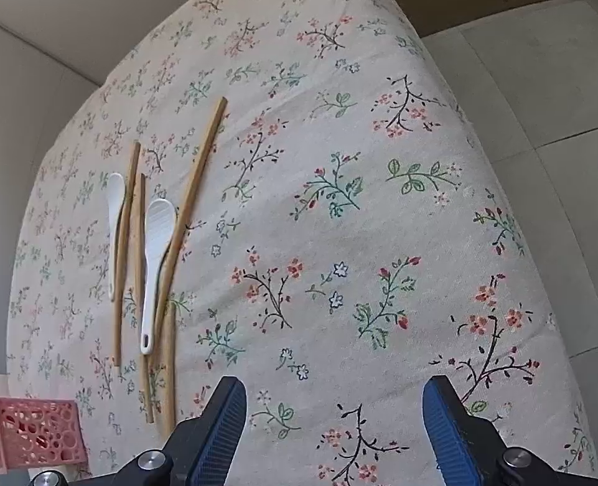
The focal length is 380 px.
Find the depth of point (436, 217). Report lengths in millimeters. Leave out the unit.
201

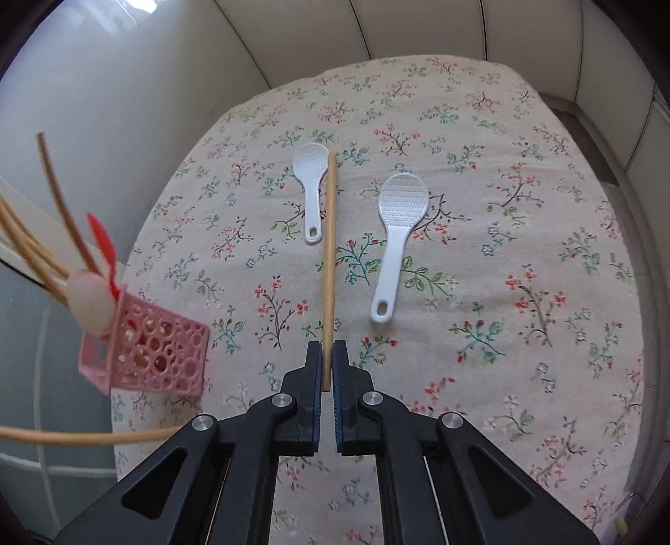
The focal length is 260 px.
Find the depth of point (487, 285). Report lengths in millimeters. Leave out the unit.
157

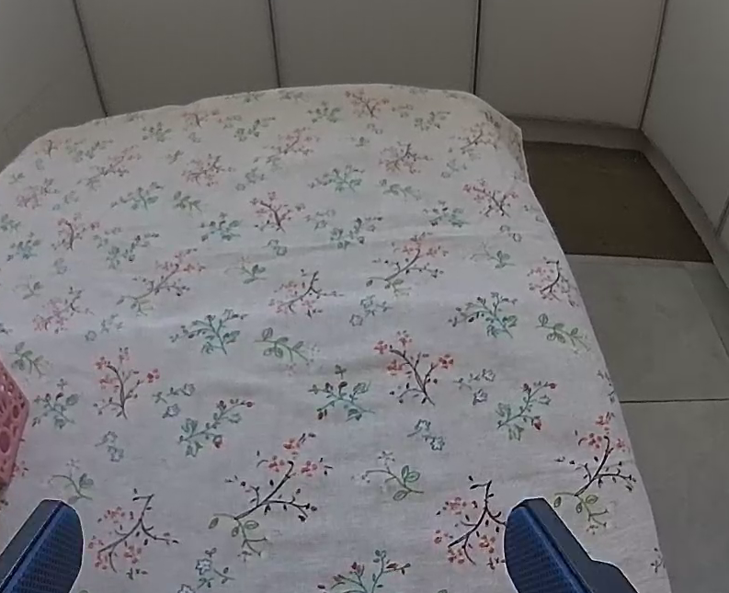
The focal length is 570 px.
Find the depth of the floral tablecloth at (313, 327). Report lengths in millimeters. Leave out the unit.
403

